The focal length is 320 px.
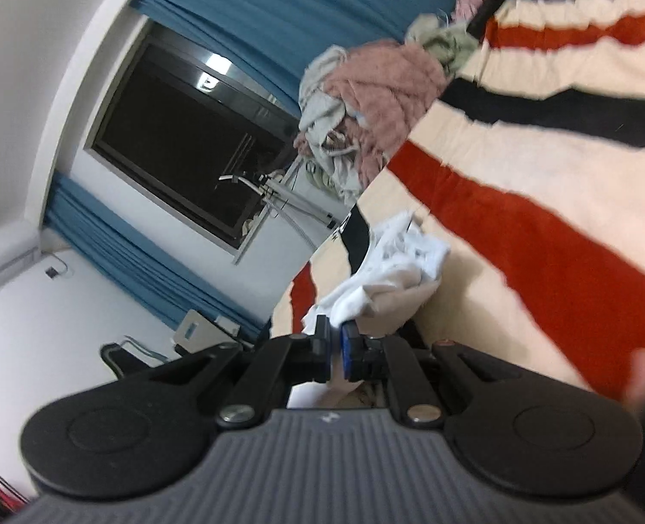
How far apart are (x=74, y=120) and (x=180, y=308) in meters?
1.584

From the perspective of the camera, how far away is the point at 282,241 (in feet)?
6.565

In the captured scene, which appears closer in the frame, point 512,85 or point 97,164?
point 512,85

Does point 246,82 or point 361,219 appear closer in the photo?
point 361,219

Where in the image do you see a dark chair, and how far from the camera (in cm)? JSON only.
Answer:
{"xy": [125, 357], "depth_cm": 159.2}

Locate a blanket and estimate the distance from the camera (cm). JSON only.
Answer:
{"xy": [563, 185], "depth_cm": 24.0}

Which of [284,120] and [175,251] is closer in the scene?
[284,120]

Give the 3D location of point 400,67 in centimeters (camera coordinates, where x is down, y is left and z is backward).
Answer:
(-77.1, -30.8, -107.2)

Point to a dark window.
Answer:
(189, 159)

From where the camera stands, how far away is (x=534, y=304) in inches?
8.51

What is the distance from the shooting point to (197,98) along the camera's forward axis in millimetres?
1754

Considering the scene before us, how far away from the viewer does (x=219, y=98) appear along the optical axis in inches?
69.41

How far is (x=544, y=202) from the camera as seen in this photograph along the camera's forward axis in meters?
0.256

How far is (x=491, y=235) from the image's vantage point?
1.025 feet

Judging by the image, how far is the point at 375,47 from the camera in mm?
1215

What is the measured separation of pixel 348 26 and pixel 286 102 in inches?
23.09

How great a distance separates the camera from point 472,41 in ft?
3.152

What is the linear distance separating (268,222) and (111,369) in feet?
4.381

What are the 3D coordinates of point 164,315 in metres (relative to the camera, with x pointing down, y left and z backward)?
(0.393, 1.130, -2.069)

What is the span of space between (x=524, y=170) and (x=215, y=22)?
1.860m
